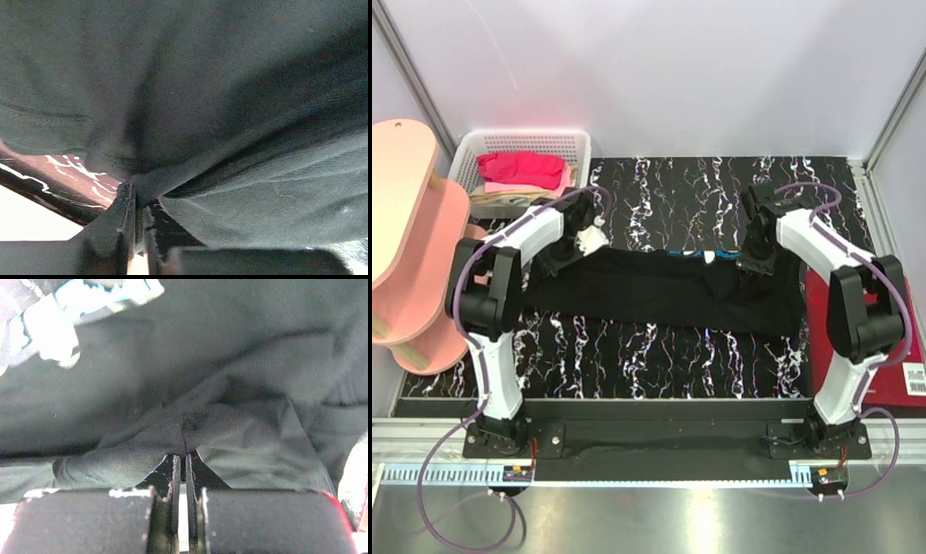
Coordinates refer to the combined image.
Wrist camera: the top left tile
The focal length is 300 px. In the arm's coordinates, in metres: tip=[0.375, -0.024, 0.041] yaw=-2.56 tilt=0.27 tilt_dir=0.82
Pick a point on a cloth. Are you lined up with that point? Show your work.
Cloth: pixel (204, 81)
Going straight down, the gripper lands at: (150, 160)
Gap right in the image ≈ 0.019 m
Gap up in the image ≈ 0.052 m
Image right, in the arm's axes = (cos(yaw), sin(yaw)) = (cos(-2.56), sin(-2.56)) = (-0.836, -0.549)
Image up, in the arm's axes = (-sin(yaw), cos(yaw)) = (0.549, -0.836)
Move = gap right * image right + gap up * image up = 0.019 * (-0.836, -0.549) + 0.052 * (0.549, -0.836) = (0.013, -0.054) m
Goal = tip + move = (0.375, -0.024) + (0.013, -0.054) = (0.388, -0.078) m
Length of the move = sqrt(0.013^2 + (-0.054)^2) = 0.056 m
Lined up (within 0.02 m)? 0.056 >= 0.02, so no
